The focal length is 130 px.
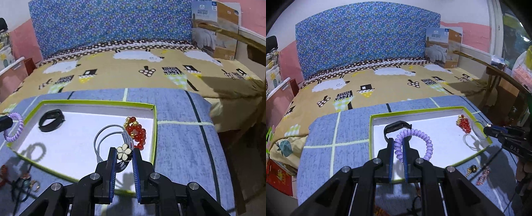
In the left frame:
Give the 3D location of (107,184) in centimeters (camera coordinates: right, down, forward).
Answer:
(-1.4, 4.5, 6.4)

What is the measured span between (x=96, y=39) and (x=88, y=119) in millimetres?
1151

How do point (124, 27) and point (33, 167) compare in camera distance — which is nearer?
point (33, 167)

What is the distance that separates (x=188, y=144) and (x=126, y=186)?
4.65 inches

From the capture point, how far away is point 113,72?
593mm

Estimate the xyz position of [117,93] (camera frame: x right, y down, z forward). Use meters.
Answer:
(-0.037, -0.035, 0.308)

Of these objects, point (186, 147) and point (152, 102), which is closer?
point (186, 147)

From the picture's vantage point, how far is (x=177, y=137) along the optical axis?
20.0cm

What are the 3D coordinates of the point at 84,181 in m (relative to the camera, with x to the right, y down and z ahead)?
(-0.028, 0.043, 0.062)

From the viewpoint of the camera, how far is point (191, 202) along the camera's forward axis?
47mm

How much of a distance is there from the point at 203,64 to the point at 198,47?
0.508 metres

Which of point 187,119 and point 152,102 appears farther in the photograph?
point 152,102

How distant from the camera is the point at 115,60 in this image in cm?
74.3

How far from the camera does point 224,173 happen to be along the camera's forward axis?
0.139 m

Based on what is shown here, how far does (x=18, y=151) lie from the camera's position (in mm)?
174

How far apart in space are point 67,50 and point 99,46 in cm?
37.5

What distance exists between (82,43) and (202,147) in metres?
1.337

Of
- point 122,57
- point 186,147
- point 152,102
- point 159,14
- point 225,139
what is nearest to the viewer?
point 186,147

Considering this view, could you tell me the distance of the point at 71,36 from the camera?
3.418ft

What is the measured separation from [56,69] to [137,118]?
80.8cm

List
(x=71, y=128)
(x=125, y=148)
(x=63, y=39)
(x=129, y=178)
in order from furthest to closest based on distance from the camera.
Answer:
1. (x=63, y=39)
2. (x=71, y=128)
3. (x=129, y=178)
4. (x=125, y=148)

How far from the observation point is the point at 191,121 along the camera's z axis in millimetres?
228

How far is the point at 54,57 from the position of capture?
1042 millimetres
